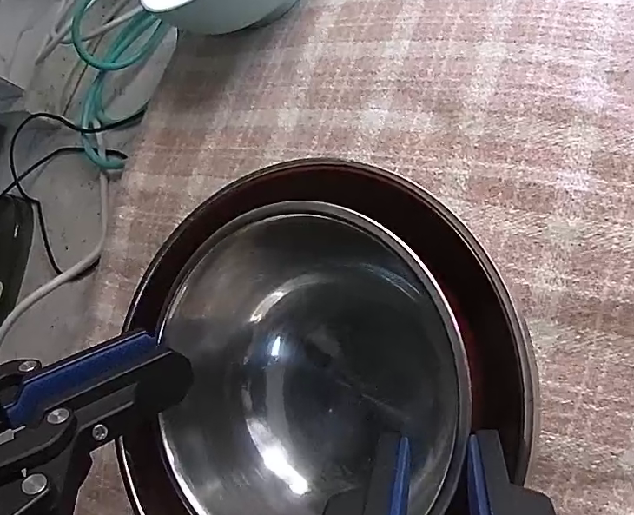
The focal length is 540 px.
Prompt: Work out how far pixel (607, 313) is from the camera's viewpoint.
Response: about 16.5 centimetres

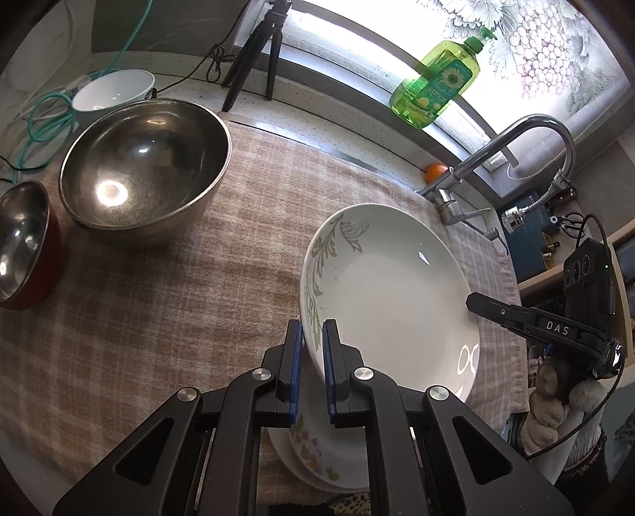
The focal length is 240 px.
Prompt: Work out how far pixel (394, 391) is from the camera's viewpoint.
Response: about 6.8 centimetres

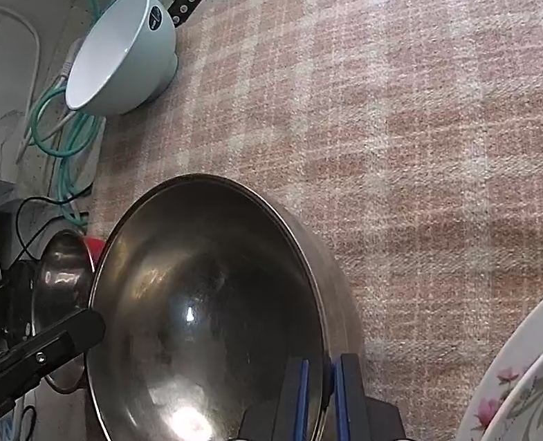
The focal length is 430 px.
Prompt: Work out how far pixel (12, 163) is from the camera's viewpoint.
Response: about 48.0 centimetres

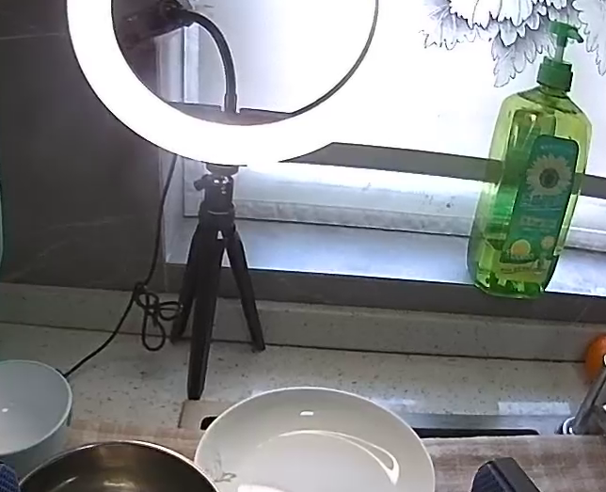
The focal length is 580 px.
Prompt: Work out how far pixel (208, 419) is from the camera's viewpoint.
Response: about 51.7 centimetres

